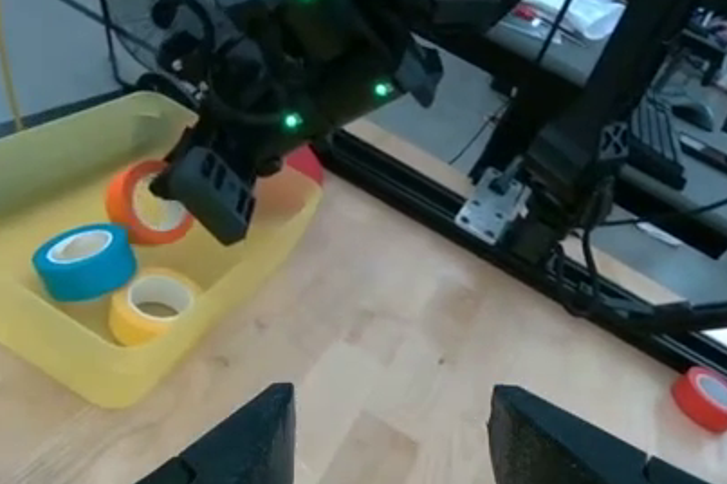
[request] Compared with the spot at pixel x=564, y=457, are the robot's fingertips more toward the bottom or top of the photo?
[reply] The robot's fingertips are closer to the top edge than the spot at pixel x=564, y=457.
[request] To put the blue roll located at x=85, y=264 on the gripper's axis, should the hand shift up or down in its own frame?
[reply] It's down in the gripper's frame.
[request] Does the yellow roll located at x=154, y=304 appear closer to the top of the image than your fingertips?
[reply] Yes.
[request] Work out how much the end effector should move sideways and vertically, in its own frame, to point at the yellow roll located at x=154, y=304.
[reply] Go 13 centimeters left and 8 centimeters down.
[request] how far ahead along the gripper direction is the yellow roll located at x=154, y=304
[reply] It's 28 centimeters.
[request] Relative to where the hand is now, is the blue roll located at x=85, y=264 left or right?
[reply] Left, no doubt.
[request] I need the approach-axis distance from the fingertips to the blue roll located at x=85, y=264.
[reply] Close to 25 centimeters.
